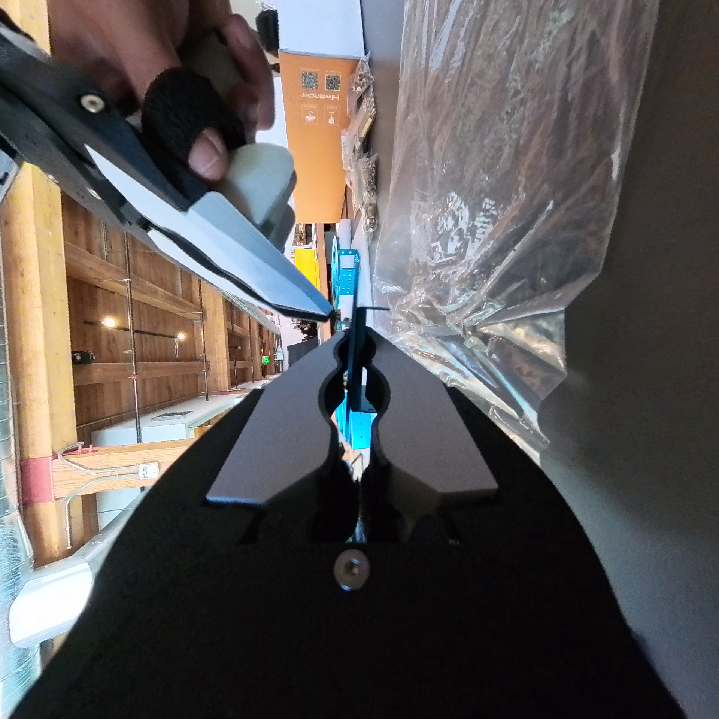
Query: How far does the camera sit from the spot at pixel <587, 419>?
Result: The depth is 8.6cm.
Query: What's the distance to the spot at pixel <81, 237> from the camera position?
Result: Approximately 362.6cm.
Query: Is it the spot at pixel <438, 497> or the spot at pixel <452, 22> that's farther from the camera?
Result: The spot at pixel <452, 22>, by depth.
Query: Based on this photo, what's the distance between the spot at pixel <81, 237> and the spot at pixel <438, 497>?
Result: Roughly 511.5cm.
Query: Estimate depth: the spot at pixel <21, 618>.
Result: Depth: 189.3cm.
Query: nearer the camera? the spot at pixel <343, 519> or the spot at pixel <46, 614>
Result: Going with the spot at pixel <343, 519>.
